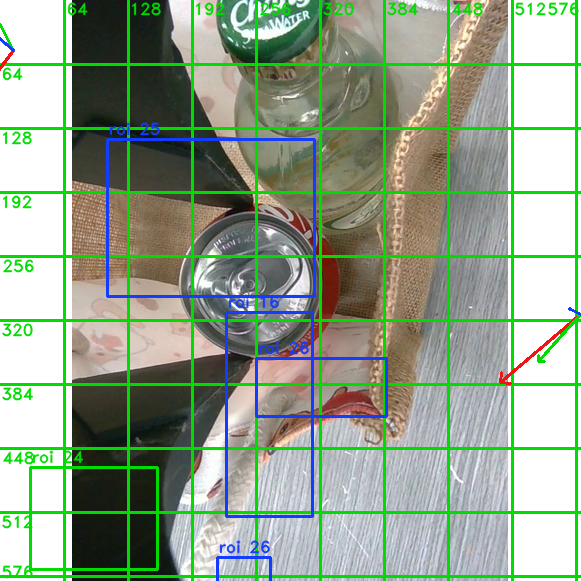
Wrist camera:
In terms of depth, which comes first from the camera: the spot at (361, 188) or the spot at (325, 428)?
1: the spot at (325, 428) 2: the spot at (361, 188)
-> 2
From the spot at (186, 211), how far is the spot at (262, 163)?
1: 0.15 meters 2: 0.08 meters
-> 1
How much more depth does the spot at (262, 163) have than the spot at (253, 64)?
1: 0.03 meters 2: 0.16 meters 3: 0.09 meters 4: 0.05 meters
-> 4
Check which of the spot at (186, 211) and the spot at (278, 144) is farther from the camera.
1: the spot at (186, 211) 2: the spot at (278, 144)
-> 1
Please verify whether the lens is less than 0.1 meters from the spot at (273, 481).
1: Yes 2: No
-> 2
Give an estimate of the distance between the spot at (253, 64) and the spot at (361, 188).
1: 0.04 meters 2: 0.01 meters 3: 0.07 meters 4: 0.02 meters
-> 3
